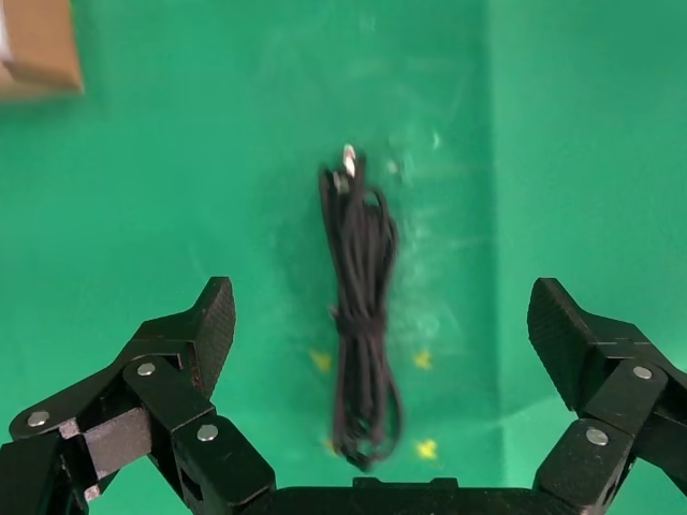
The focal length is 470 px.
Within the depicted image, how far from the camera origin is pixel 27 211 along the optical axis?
0.30 m

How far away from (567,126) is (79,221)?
0.29 meters

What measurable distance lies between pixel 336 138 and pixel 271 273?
87 mm

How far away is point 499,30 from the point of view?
0.784 feet

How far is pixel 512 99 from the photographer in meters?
0.24

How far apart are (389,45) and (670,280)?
200mm

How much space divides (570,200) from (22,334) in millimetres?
354

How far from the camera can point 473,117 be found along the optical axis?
0.25 m

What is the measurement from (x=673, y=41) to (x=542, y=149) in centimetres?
8.1

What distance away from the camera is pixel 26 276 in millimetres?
307

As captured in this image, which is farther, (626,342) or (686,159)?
(686,159)

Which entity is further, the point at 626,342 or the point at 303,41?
the point at 303,41

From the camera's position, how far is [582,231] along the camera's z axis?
0.823 feet

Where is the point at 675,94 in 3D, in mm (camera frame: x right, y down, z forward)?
(171, -84, 234)

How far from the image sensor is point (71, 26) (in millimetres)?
270

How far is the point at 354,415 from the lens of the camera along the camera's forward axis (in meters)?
0.28

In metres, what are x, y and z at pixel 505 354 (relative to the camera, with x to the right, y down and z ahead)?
(0.095, 0.057, 0.271)

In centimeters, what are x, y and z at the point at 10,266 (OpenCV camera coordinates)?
(-21.6, 0.6, 30.7)

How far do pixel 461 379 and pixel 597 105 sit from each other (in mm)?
169

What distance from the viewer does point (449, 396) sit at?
11.09 inches
